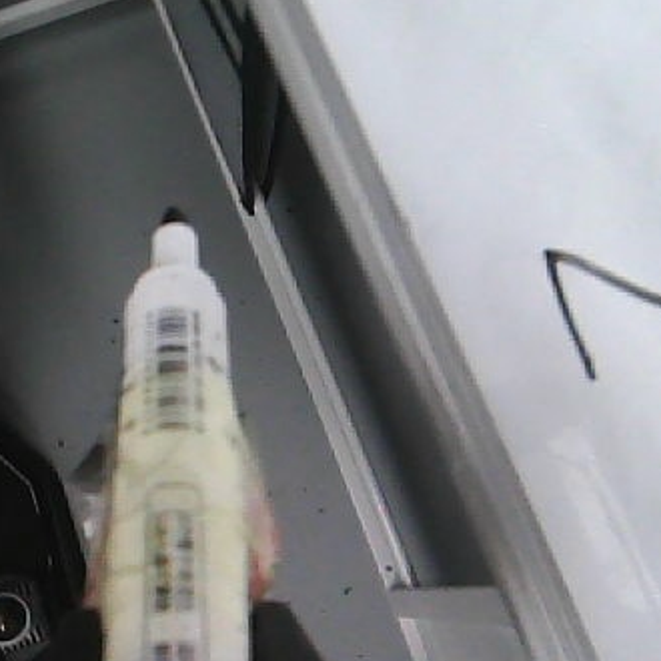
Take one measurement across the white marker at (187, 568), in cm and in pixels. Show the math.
Real size: about 1.5 cm
Endpoints: (105, 568), (247, 568)
Size in the image = 247 - 105 = 142 px
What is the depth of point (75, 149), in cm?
121.2
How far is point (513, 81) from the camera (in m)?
0.251
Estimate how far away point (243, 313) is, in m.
1.163
